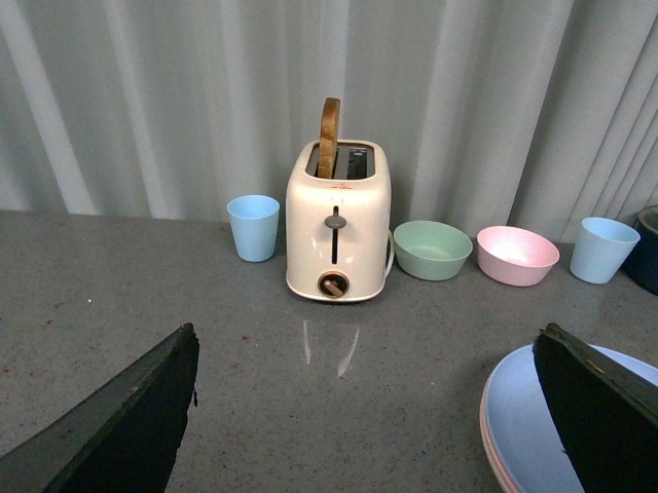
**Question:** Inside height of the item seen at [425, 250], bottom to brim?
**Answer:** Roughly 4 cm

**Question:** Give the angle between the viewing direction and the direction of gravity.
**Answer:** Roughly 60°

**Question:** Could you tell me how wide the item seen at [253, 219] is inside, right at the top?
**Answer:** Roughly 7 cm

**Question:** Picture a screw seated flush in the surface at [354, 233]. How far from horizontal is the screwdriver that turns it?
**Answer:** Roughly 2°

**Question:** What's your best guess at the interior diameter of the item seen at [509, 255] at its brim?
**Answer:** Roughly 10 cm

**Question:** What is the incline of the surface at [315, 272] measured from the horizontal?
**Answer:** Roughly 90°

